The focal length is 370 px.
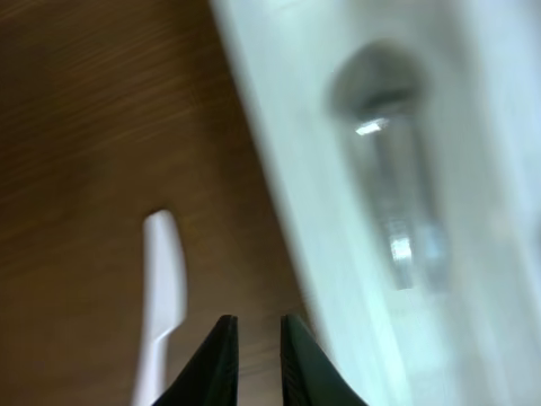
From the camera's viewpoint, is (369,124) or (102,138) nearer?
(369,124)

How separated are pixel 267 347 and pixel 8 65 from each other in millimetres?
246

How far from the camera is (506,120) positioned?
0.186 metres

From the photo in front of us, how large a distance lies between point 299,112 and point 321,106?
0.041 feet

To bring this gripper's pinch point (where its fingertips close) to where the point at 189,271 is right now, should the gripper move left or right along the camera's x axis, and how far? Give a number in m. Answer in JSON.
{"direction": "left", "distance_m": 0.048}

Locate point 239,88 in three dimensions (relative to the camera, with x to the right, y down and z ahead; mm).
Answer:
(-18, -66, 211)

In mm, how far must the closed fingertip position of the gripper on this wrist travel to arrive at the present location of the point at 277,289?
127

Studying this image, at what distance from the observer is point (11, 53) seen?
231mm

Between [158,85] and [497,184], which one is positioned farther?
[158,85]

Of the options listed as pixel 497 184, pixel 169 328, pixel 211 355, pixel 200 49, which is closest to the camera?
pixel 211 355

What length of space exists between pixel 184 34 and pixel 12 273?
200mm

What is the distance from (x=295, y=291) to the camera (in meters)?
0.219

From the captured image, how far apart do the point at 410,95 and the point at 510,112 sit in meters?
0.049

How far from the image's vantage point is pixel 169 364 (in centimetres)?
23.8

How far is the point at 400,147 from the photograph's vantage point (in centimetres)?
19.4

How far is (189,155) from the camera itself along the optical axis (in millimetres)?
220

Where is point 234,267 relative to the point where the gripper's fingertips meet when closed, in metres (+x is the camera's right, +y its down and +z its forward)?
(-0.019, 0.006, 0.128)

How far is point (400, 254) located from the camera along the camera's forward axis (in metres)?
0.205

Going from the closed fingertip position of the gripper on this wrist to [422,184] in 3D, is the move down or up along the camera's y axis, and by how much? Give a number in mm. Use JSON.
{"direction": "up", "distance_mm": 44}

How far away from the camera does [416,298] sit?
0.206 m

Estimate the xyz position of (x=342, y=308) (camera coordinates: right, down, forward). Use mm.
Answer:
(42, 62, 215)

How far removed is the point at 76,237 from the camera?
238mm

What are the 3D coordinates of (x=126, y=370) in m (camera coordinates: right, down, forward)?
(-0.097, 0.113, 0.243)

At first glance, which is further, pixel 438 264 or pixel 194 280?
pixel 194 280

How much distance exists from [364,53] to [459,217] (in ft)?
0.328

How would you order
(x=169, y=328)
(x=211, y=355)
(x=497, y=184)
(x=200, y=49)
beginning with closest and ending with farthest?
(x=211, y=355)
(x=497, y=184)
(x=200, y=49)
(x=169, y=328)

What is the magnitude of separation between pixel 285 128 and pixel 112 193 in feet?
0.386
